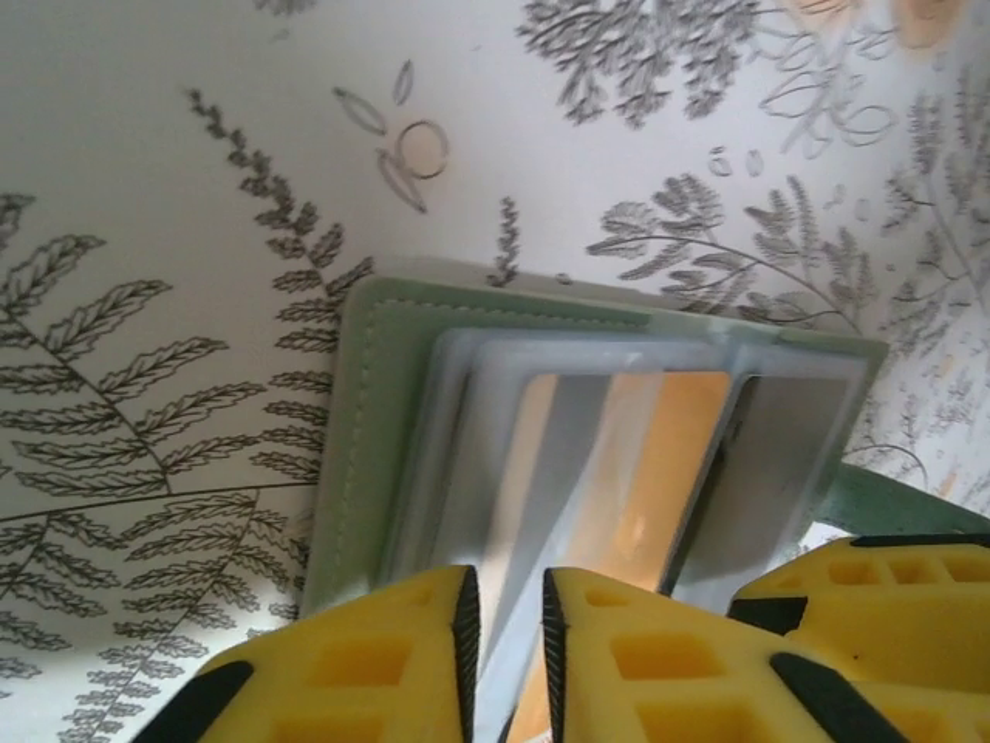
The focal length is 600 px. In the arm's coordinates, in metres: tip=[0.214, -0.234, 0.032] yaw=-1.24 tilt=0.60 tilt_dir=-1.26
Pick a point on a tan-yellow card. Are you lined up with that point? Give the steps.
Tan-yellow card: pixel (689, 449)
Where the gripper would land if lowered straight down: (477, 554)
Gap right in the image ≈ 0.051 m
Gap up in the image ≈ 0.001 m
Image right, in the arm's axes = (cos(yaw), sin(yaw)) = (cos(-1.24), sin(-1.24)) = (0.325, -0.946)
Image up, in the arm's axes = (-sin(yaw), cos(yaw)) = (0.946, 0.325)
Move = gap right · image right + gap up · image up = 0.051 · (0.325, -0.946) + 0.001 · (0.946, 0.325) = (0.018, -0.048) m
Goal = tip + move = (0.214, -0.234) + (0.018, -0.048) = (0.232, -0.282) m
Distance to move = √(0.018² + (-0.048)²) = 0.051 m
Lined up (within 0.02 m)? 0.051 ≥ 0.02, so no
